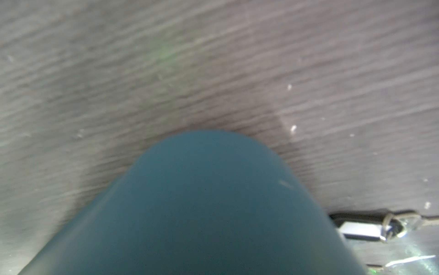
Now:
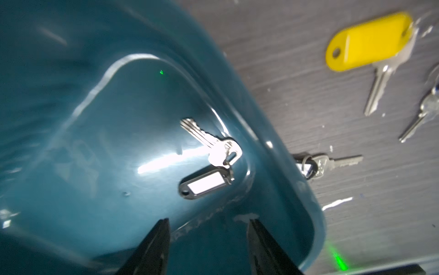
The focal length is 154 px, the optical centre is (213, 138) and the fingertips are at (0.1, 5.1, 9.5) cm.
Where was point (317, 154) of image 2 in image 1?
[402, 212]
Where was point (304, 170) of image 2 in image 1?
[384, 232]
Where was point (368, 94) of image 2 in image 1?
out of view
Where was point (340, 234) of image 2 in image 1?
out of view
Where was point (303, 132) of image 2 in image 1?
[391, 186]
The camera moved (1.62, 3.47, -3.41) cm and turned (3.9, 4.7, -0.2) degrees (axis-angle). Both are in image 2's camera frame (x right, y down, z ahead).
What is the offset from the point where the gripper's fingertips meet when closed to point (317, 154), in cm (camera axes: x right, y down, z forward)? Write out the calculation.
In image 1: (402, 212)
Lens distortion: small
Corrected for the turn = (402, 212) rotated by (-3.9, -4.7, 0.2) degrees = (378, 218)
Shift in y = 218 - 154 = 64 px
Pixels from centre = 218 - 138 = 80 px
Depth = (focal length × move down - pixels from centre × move ahead) / shift = (154 × 3.47 - 80 × (-3.41)) / 64 = (534.38 - (-272.8)) / 64 = 807.18 / 64 = 12.6 cm
Right of the camera = (x - centre x) × depth / focal length = (317 - 213) × 12.6 / 154 = 8.5 cm
Down from the camera = (y - centre y) × depth / focal length = (154 - 138) × 12.6 / 154 = 1.3 cm
From the fingertips = (right, down, depth) - fingertips = (8.5, 1.3, 12.6) - (0.1, 5.1, 9.5) = (8.4, -3.8, 3.1) cm
Between the fingers? no
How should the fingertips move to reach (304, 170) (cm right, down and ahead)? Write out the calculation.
In image 1: (384, 232)
Lens distortion: small
Corrected for the turn = (384, 232) rotated by (-3.9, -4.7, 0.2) degrees = (364, 239)
Shift in y = 239 - 170 = 69 px
Pixels from centre = 239 - 138 = 101 px
Depth = (focal length × move down - pixels from centre × move ahead) / shift = (154 × 3.47 - 101 × (-3.41)) / 69 = (534.38 - (-344.41)) / 69 = 878.79 / 69 = 12.7 cm
Right of the camera ≈ 7.6 cm
Down from the camera ≈ 2.5 cm
From the fingertips = (right, down, depth) - fingertips = (7.6, 2.5, 12.7) - (0.1, 5.1, 9.5) = (7.5, -2.6, 3.2) cm
Between the fingers? no
